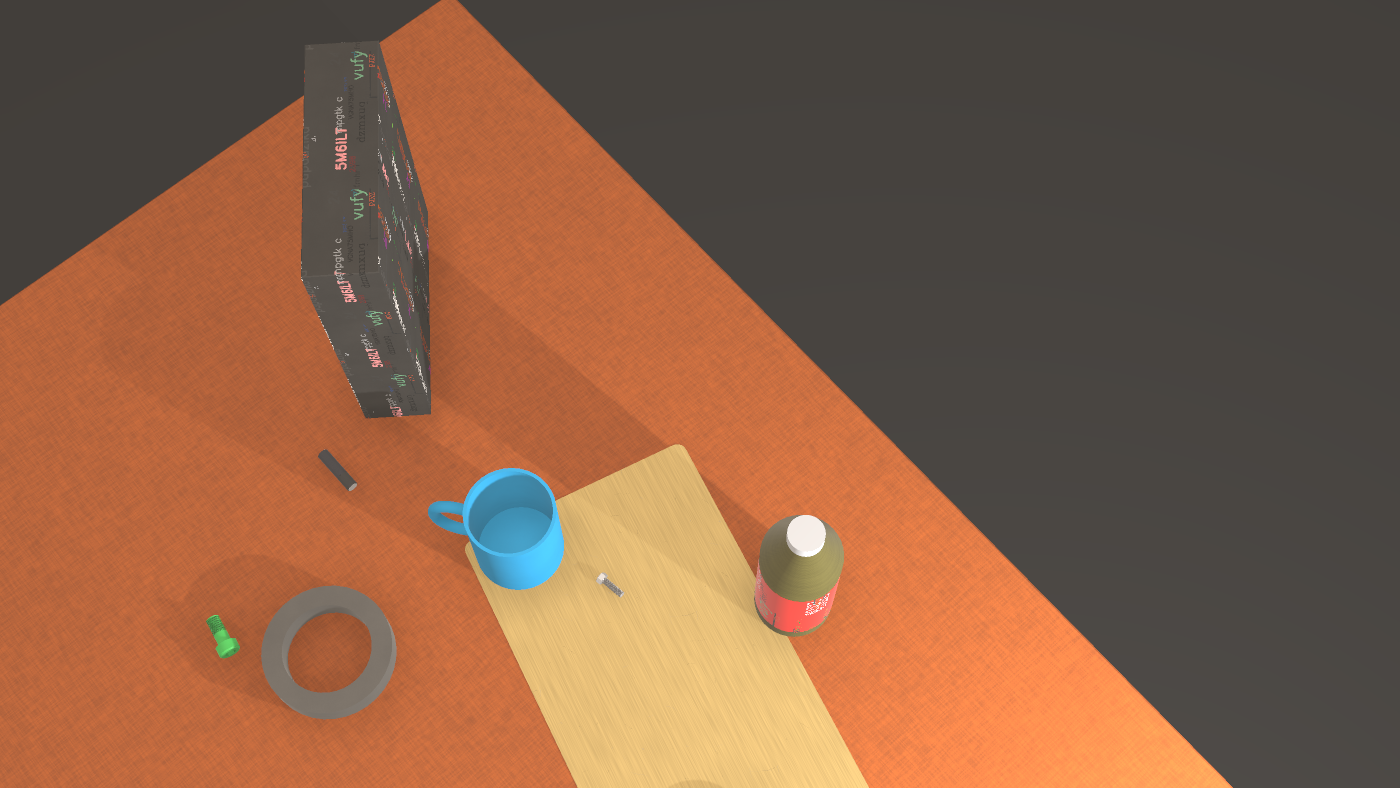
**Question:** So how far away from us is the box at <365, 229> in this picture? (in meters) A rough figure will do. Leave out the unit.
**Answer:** 1.3

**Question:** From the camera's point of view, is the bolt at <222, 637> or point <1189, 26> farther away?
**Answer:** point <1189, 26>

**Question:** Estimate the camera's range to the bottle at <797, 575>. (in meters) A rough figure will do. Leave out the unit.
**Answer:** 1.4

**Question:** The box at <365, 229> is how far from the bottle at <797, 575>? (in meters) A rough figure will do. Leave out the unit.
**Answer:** 0.4

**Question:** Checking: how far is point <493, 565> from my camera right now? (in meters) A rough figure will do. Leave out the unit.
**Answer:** 1.4

